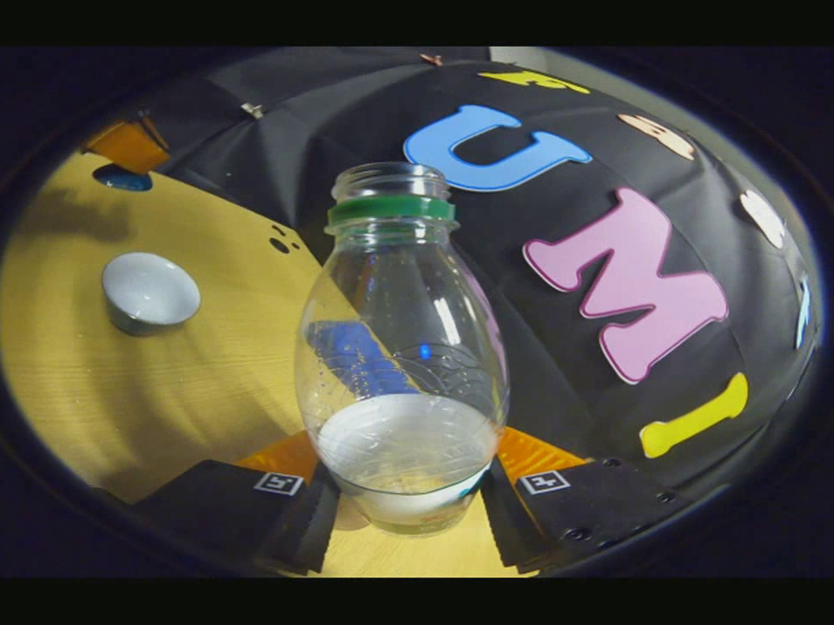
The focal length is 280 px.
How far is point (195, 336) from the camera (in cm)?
17.4
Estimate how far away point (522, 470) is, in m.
0.08
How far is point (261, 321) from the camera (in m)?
0.26
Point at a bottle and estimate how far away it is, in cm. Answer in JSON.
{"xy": [400, 363], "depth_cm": 6.9}
